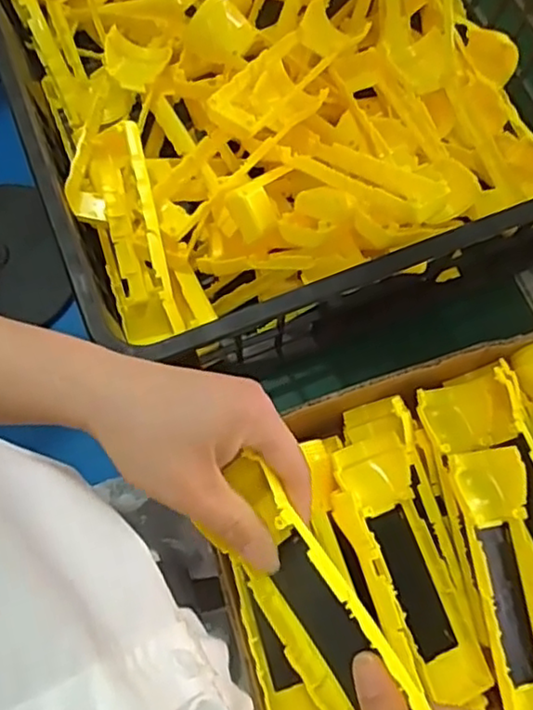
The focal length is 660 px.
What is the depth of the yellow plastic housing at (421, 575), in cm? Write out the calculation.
Edge pixels: (356, 443), (456, 708)
Actual size ≈ 18.0 cm
Size in pixels = sqrt((456 - 356)^2 + (708 - 443)^2) = 283 px
Distance from the camera = focal length * actual size / size in pixels = 660 * 18.0 / 283 = 42.0 cm
